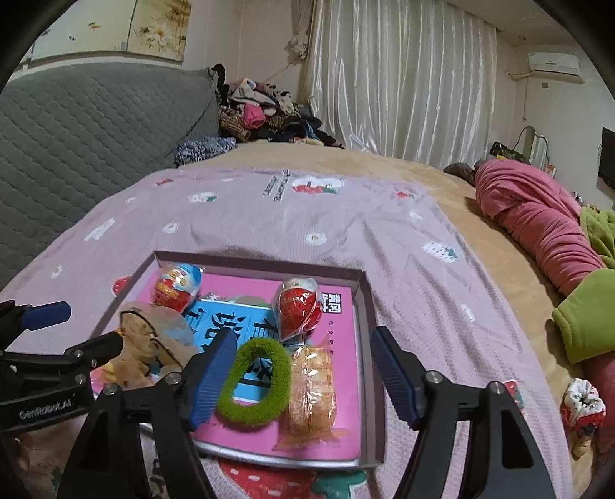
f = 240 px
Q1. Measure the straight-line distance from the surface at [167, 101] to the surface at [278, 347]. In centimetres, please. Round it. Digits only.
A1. 126

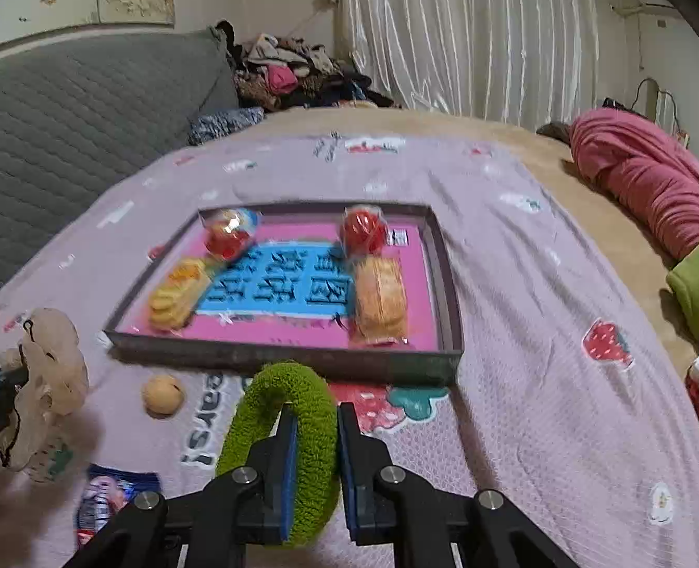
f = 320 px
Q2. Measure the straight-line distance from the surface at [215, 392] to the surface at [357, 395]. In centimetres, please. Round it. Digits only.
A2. 11

